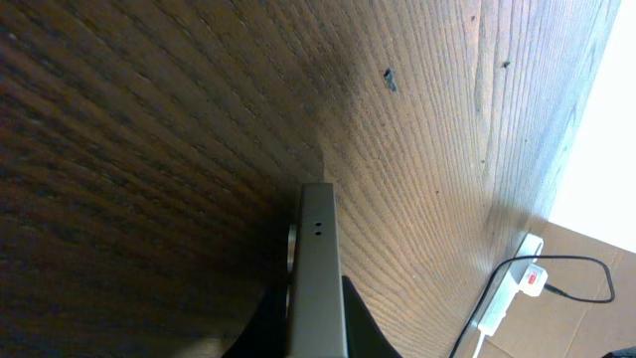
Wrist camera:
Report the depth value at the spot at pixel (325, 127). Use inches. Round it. 3
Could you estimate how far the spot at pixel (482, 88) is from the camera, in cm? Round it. 16
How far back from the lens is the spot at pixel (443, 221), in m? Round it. 0.19
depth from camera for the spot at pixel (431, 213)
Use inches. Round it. 7
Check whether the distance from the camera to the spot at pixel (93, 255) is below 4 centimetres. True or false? False.
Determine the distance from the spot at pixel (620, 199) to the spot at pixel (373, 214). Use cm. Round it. 89
